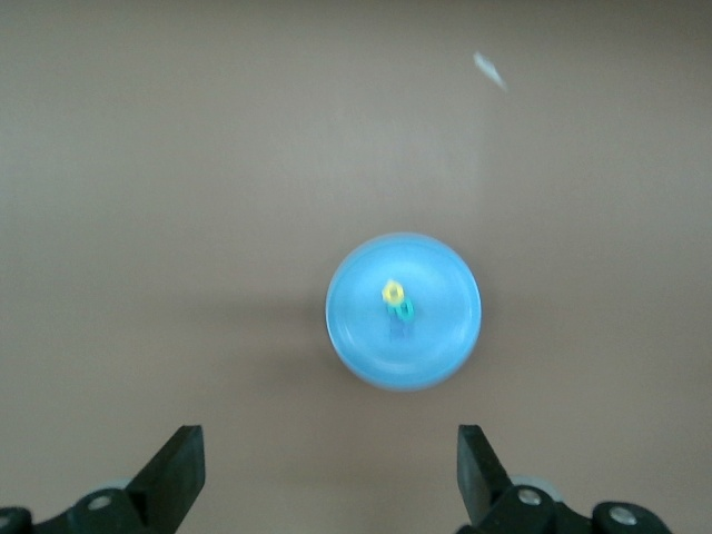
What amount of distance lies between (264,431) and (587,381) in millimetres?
446

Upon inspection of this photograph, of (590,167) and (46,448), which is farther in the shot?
(46,448)

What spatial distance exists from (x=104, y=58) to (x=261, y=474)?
0.581 metres

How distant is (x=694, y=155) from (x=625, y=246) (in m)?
0.141

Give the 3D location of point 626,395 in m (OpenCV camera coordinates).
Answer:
(0.365, 0.169, 0.583)

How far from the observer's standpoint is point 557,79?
1.750ft

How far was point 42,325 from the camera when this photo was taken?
0.572 m

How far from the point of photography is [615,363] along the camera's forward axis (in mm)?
578

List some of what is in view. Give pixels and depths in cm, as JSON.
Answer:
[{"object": "blue plate", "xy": [450, 333], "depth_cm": 56.3}]

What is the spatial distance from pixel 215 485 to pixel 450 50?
2.155ft

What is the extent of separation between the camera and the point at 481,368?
1.899 ft

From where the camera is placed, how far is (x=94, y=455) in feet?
1.948

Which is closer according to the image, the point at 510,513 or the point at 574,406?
the point at 510,513

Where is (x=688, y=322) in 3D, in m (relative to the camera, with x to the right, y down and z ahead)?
(0.440, 0.067, 0.571)

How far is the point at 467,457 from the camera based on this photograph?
135mm

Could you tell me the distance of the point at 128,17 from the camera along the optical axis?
0.527 metres

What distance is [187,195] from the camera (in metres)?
0.551

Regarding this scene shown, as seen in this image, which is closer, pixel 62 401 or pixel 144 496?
pixel 144 496
